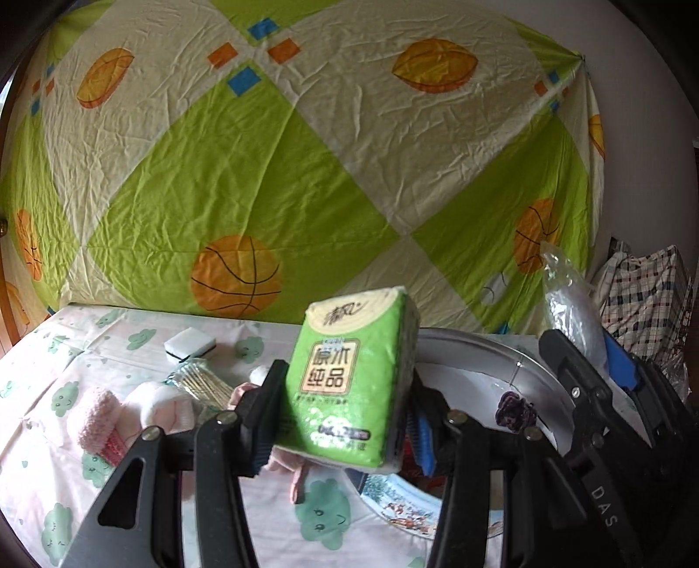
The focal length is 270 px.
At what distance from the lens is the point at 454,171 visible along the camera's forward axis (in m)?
0.346

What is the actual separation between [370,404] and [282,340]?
33.8 cm

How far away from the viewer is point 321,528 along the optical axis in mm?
148

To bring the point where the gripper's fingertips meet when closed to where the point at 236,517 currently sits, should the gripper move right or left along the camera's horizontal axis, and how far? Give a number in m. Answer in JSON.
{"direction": "left", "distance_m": 0.023}

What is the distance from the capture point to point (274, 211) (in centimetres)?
34.0

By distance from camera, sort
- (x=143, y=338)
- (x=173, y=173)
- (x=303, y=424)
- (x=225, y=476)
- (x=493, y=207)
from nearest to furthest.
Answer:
(x=225, y=476) → (x=303, y=424) → (x=173, y=173) → (x=143, y=338) → (x=493, y=207)

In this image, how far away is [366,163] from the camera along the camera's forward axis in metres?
0.328

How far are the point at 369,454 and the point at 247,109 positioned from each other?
387 mm

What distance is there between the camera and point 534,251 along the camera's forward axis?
42.6 centimetres

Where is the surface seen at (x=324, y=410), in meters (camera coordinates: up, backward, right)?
(-0.037, -0.084, -0.006)

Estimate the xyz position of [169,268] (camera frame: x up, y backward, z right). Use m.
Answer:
(0.048, -0.352, -0.267)

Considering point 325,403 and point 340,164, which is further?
point 340,164

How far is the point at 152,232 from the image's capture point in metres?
0.322

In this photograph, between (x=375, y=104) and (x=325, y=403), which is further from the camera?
(x=375, y=104)

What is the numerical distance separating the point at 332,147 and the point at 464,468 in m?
0.359

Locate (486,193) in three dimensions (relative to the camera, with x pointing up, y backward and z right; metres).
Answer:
(0.176, -0.375, 0.241)

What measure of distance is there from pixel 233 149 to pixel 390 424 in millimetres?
361

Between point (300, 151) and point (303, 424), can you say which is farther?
point (300, 151)

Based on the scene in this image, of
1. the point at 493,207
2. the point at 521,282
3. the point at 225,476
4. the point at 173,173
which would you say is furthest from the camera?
the point at 521,282

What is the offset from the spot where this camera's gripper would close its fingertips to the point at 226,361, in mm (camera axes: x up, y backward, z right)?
(-50, -200, -154)

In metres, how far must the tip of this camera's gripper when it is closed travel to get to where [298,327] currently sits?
0.310

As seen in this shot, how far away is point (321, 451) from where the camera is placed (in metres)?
0.077

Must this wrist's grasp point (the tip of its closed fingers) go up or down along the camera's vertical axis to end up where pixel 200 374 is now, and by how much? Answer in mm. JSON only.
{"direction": "down", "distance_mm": 49}

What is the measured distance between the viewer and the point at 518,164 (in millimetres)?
355

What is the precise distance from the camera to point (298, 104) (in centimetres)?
28.2

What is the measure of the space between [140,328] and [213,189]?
265 mm

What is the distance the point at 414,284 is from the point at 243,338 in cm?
29.3
